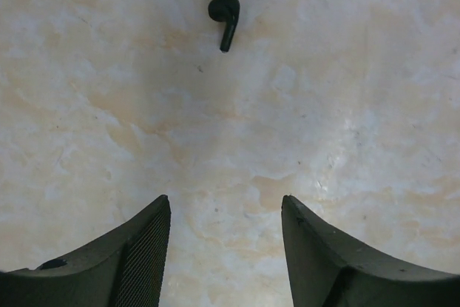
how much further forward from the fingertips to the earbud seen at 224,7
Approx. 0.105 meters.
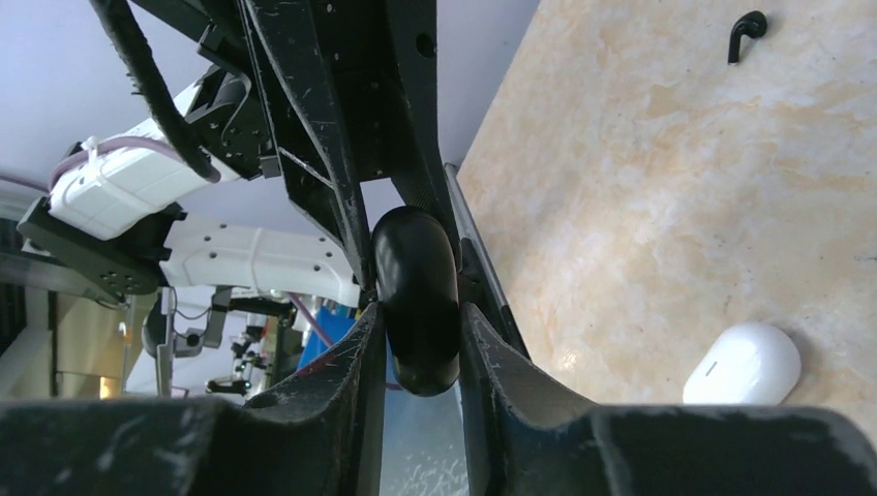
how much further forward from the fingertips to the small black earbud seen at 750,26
Approx. 0.206 meters.
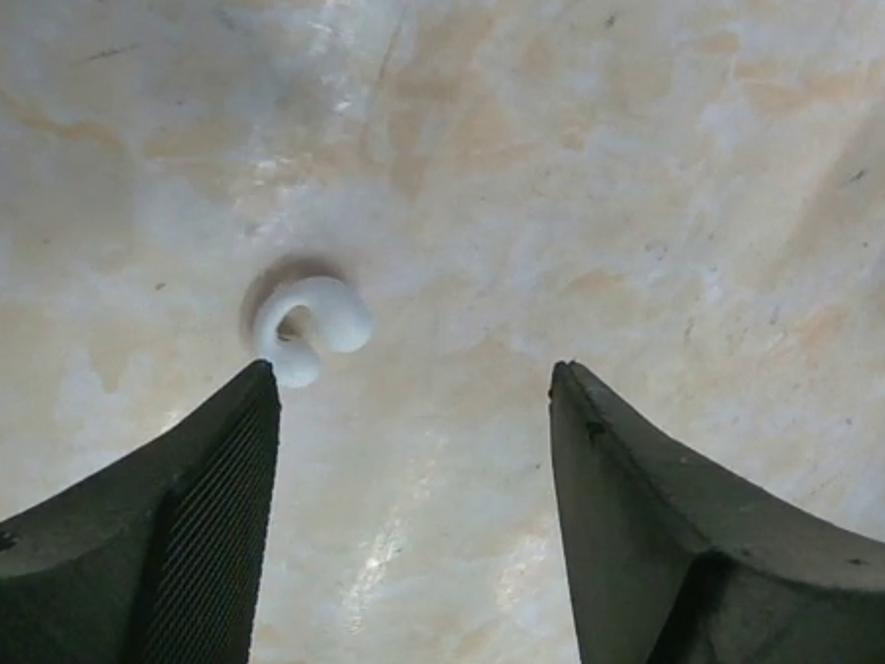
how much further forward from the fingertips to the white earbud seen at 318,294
Approx. 0.042 meters.
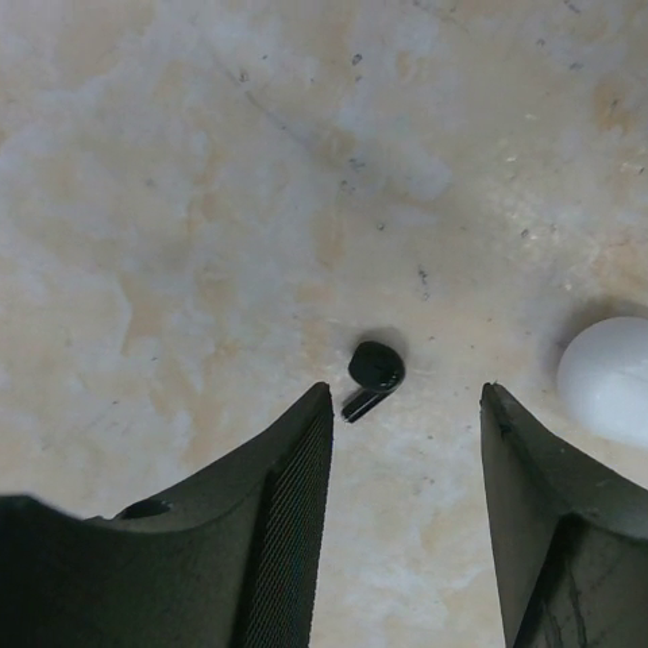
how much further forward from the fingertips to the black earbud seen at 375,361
Approx. 0.030 meters.
